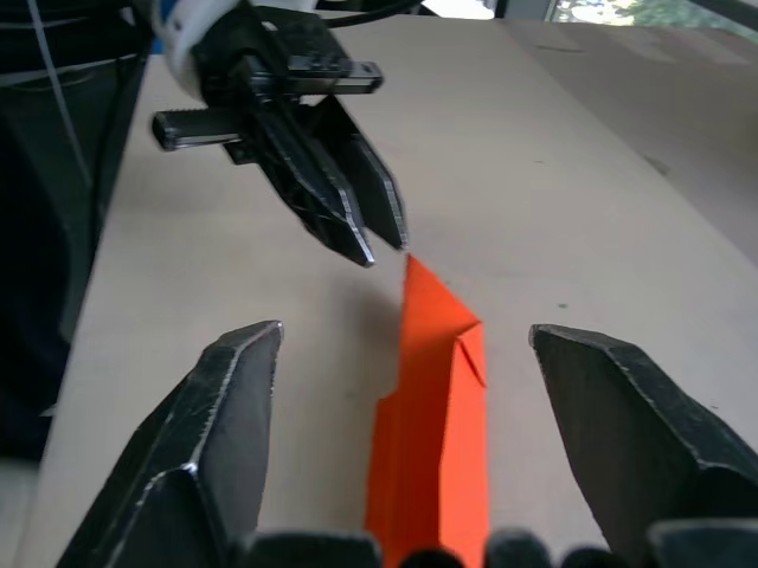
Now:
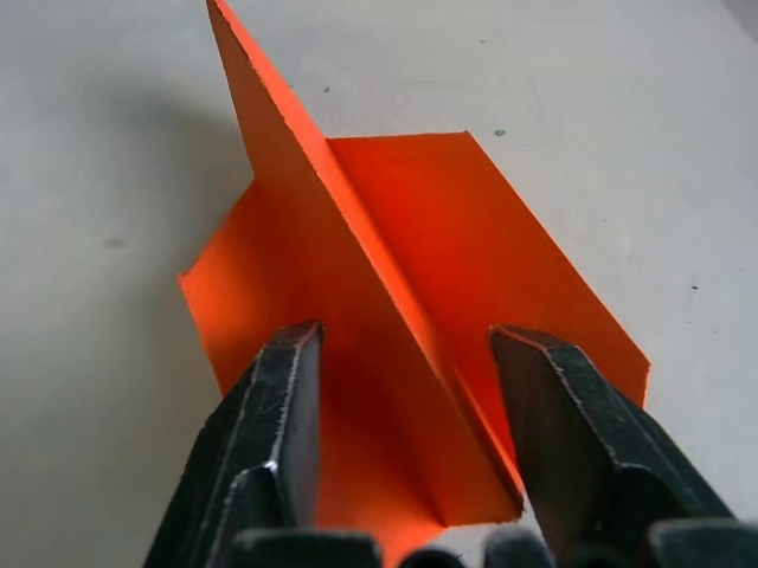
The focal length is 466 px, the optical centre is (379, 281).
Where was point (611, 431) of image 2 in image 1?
on the gripper
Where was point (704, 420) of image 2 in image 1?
hidden
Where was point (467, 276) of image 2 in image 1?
hidden
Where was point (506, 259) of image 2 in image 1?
hidden
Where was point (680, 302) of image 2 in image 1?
hidden
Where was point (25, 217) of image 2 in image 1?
hidden
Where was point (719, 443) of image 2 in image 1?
hidden
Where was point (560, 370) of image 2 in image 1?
on the gripper
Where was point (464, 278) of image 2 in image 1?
hidden
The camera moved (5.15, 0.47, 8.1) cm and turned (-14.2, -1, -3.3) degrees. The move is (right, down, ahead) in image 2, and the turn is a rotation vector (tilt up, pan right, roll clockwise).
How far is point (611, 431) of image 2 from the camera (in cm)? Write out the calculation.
In image 1: it moves with the camera, so can't triangulate
Estimated depth ≈ 6.2 cm
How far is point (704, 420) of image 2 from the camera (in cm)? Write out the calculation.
In image 1: hidden, so can't triangulate
Estimated depth ≈ 13.2 cm
